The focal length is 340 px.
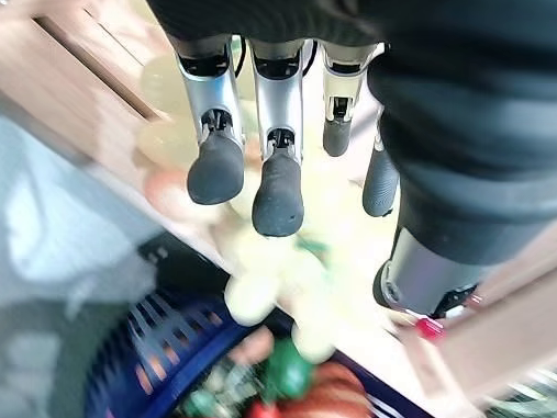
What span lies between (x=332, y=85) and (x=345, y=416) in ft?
1.510

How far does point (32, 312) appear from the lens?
1.711 feet

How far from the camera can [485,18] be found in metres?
0.039

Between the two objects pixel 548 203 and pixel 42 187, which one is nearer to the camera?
pixel 548 203

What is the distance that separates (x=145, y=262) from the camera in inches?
23.23

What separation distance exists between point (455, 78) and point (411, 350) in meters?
0.316

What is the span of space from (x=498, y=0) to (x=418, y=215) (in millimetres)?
38

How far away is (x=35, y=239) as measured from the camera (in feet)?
1.697

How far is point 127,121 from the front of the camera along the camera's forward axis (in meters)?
0.159

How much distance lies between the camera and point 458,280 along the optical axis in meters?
0.070

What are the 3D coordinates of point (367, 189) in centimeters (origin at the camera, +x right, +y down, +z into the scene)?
(3.8, -0.8, 14.6)

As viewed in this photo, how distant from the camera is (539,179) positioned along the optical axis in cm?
4.7

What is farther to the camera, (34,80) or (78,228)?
(78,228)

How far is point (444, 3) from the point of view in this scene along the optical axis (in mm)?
41

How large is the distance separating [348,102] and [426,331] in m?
0.224

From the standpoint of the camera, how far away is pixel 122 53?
0.189 metres

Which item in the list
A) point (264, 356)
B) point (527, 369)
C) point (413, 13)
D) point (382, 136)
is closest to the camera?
point (413, 13)

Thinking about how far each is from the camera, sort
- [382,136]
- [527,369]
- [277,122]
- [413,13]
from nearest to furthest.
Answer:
[413,13] < [382,136] < [277,122] < [527,369]

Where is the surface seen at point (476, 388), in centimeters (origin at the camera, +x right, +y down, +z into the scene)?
(17.5, 16.0, 28.4)

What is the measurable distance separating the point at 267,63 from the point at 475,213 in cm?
8.7

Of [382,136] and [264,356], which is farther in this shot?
[264,356]

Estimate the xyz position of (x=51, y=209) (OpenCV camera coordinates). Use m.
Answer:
(-0.321, 0.002, 0.523)

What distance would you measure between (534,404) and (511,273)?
0.135 m
